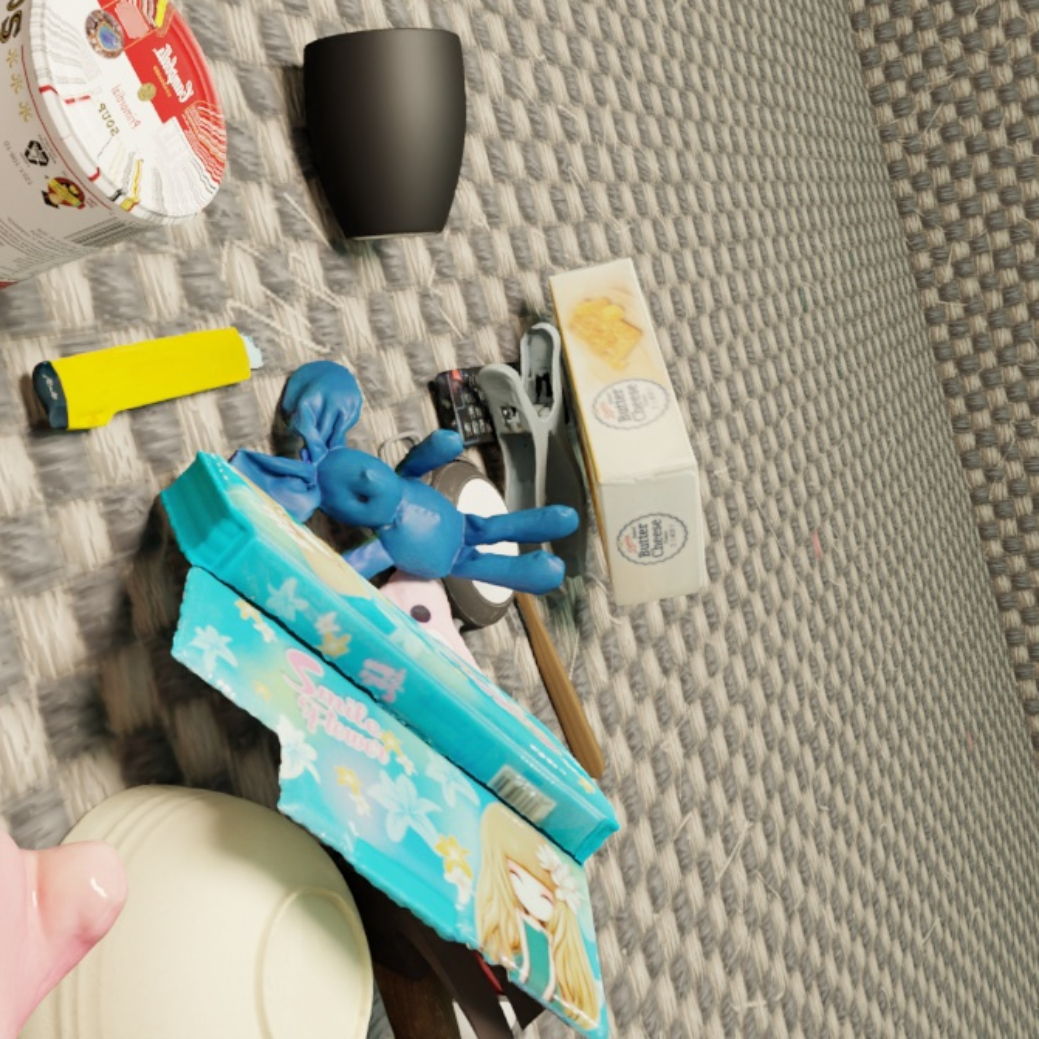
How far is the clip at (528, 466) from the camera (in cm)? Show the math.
Edges: (532, 325), (570, 575)
Actual size across the line of sight ≈ 15.5 cm
Size in pixels = sqrt((570 - 532)^2 + (575 - 325)^2) = 253 px
Focal length ≈ 1420 px
Depth = focal length * actual size / size in pixels = 1420 * 15.5 / 253 = 87.0 cm
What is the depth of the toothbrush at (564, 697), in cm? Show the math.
Edges: (520, 593), (596, 778)
Actual size across the line of sight ≈ 12.1 cm
Size in pixels = sqrt((596 - 520)^2 + (778 - 593)^2) = 200 px
Depth = focal length * actual size / size in pixels = 1420 * 12.1 / 200 = 85.9 cm
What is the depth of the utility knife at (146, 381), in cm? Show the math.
Edges: (37, 402), (261, 354)
Actual size across the line of sight ≈ 9.6 cm
Size in pixels = sqrt((261 - 37)^2 + (402 - 354)^2) = 229 px
Depth = focal length * actual size / size in pixels = 1420 * 9.6 / 229 = 59.5 cm
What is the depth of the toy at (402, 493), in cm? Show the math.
Edges: (278, 405), (557, 589)
Actual size across the line of sight ≈ 15.9 cm
Size in pixels = sqrt((557 - 278)^2 + (589 - 405)^2) = 334 px
Depth = focal length * actual size / size in pixels = 1420 * 15.9 / 334 = 67.6 cm
